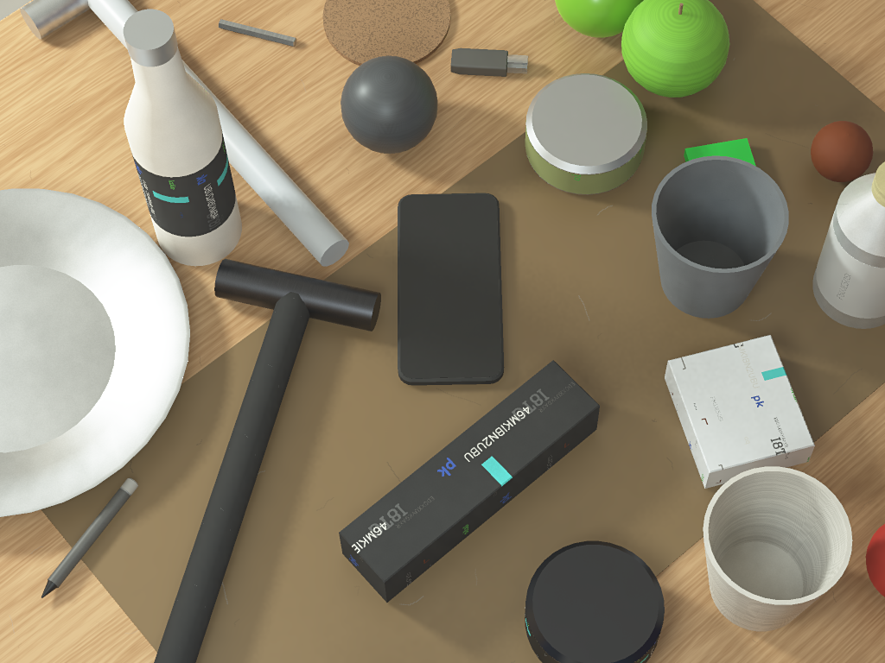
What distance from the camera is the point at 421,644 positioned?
3.840 ft

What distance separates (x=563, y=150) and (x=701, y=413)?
0.215 meters

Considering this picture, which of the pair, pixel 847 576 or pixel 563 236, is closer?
pixel 847 576

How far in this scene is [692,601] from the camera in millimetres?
1182

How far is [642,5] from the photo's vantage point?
4.345ft

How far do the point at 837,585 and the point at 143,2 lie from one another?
0.665 metres

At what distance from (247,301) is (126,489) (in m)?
0.153

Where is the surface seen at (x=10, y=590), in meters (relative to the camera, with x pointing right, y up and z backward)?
(-0.275, -0.165, -1.193)

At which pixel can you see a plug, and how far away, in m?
(487, 62), 1.363 m

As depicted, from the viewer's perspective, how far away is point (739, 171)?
4.053ft

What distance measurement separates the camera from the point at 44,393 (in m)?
1.251

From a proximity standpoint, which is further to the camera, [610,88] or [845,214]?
[610,88]

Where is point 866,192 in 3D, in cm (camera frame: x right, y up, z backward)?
(26.7, 8.7, -118.0)

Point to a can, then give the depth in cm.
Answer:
(594,606), 114.3 cm

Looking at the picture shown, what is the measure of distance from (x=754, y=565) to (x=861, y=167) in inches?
11.72

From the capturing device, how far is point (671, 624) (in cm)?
117.5

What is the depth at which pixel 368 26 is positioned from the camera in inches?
54.71

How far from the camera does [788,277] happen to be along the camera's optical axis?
1288 millimetres

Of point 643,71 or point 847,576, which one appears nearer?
point 847,576
